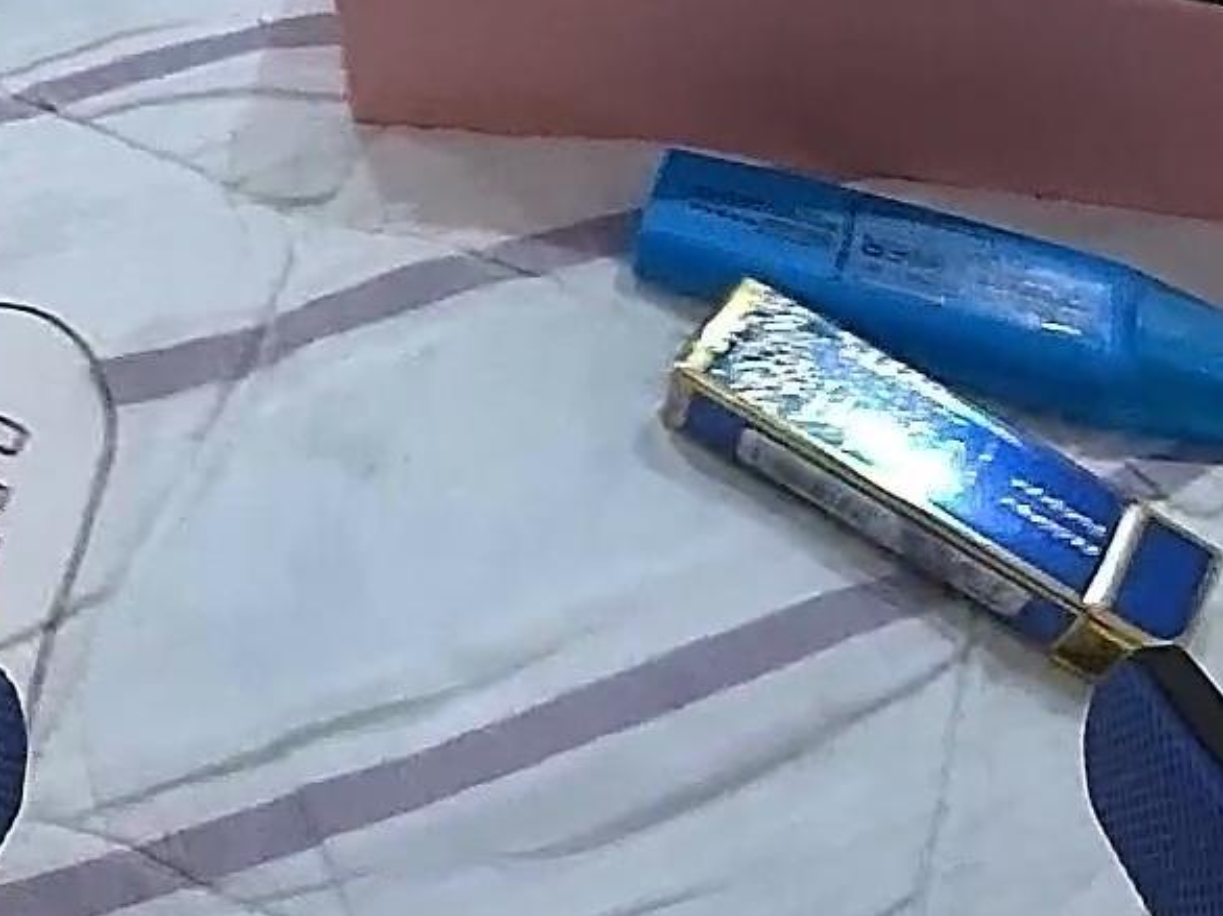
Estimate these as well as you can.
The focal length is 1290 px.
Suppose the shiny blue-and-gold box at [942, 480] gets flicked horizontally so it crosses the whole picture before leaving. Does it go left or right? Left
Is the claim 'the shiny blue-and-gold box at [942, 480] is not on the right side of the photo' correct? No
